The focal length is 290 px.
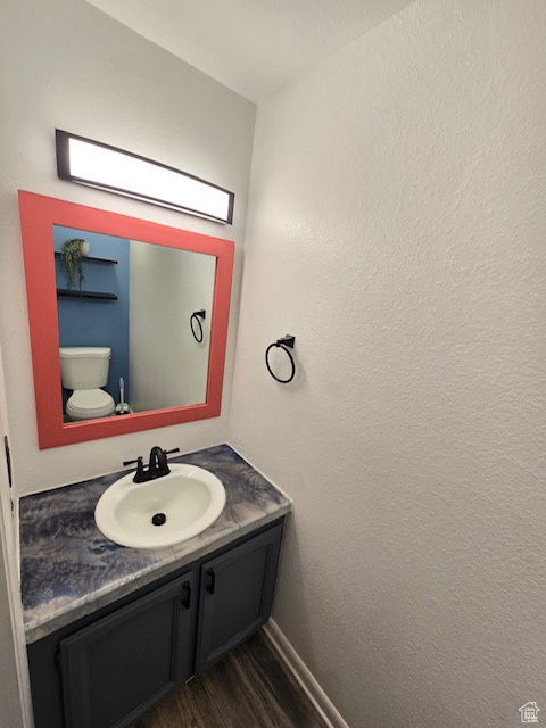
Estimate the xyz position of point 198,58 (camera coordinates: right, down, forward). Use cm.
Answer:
(-27, -112, 106)

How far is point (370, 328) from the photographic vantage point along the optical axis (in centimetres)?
91

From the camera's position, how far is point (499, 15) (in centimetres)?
62

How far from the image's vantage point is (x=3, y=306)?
94 cm

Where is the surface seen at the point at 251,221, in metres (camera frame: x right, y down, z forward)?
(-0.10, -0.66, 1.34)

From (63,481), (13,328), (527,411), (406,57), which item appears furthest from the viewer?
(63,481)

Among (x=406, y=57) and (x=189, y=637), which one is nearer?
(x=406, y=57)

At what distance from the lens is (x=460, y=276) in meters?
0.71

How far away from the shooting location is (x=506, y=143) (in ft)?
2.04

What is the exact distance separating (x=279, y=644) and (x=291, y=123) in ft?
7.46

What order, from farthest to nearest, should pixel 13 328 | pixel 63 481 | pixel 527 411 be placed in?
pixel 63 481 → pixel 13 328 → pixel 527 411

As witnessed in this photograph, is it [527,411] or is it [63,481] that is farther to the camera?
[63,481]

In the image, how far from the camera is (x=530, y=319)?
2.00 feet

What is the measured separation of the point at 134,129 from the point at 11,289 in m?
0.70

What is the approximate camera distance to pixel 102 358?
1.20m

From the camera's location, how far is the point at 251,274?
4.49 feet

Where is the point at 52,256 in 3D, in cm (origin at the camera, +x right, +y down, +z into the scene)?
(-74, -36, 97)

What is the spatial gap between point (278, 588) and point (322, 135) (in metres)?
1.90

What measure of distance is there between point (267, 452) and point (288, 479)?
0.53 ft

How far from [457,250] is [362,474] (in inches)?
28.0

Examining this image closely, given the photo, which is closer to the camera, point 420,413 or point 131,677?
point 420,413

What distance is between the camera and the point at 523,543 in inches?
25.1

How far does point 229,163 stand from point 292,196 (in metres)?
0.38
